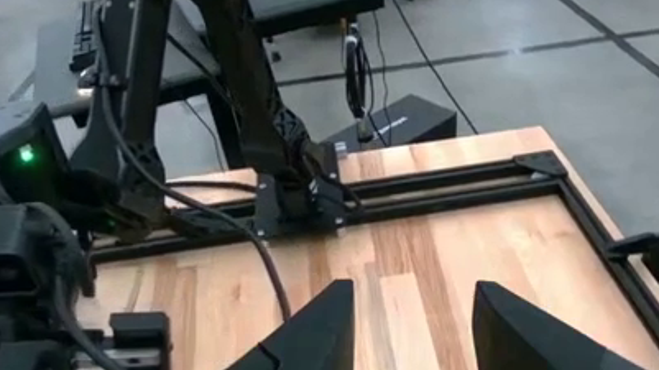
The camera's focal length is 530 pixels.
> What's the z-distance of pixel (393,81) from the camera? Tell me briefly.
Depth: 3013 millimetres.
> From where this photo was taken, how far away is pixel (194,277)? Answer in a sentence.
That's 702 millimetres.
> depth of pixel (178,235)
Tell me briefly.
Roughly 750 millimetres.
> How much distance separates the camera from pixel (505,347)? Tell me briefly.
About 82 millimetres.
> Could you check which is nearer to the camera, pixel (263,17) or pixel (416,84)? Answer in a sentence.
Pixel (263,17) is closer to the camera.
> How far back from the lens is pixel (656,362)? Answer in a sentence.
Pixel (656,362) sits about 508 millimetres away.
